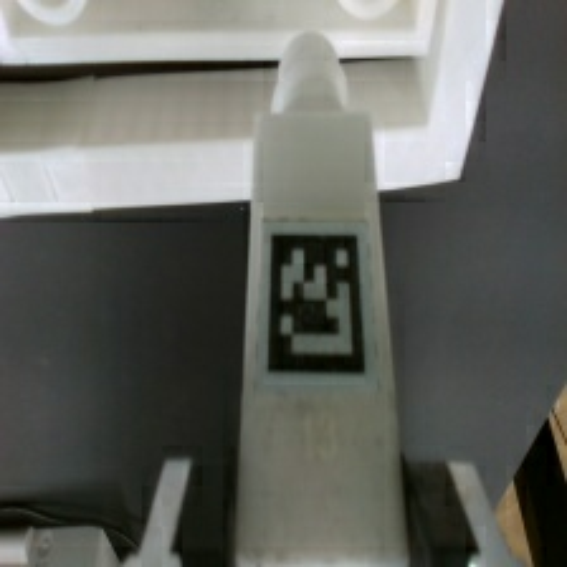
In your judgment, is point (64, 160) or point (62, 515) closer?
point (64, 160)

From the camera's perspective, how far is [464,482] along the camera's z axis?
0.073 m

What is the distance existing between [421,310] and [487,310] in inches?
1.83

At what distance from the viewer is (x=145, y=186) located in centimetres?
18.5

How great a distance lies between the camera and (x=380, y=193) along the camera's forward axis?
23.3 cm

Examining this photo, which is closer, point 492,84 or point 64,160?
point 64,160

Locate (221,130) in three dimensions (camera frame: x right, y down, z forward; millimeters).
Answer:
(-30, -38, 179)

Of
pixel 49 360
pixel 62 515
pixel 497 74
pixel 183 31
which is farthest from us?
pixel 62 515

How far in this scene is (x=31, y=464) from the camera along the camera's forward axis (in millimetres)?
357

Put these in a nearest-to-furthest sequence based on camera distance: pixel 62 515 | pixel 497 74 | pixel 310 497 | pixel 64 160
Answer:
pixel 310 497 → pixel 64 160 → pixel 497 74 → pixel 62 515

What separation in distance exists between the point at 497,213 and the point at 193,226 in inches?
7.22

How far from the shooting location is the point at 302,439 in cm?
7.5

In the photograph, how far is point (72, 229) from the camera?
23.8cm

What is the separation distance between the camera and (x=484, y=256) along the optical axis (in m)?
0.259

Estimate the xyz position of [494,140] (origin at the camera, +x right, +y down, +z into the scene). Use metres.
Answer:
(0.113, -0.042, 0.218)

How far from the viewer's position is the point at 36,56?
0.506ft

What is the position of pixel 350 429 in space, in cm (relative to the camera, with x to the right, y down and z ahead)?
(1.2, 1.6, 7.6)

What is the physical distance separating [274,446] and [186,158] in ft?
0.402

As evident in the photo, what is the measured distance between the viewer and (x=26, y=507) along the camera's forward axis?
0.395 meters

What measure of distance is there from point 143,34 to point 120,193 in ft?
0.165

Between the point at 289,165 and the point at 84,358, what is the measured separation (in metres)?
0.255

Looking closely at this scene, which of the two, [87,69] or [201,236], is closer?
[87,69]

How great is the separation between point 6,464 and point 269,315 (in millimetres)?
381
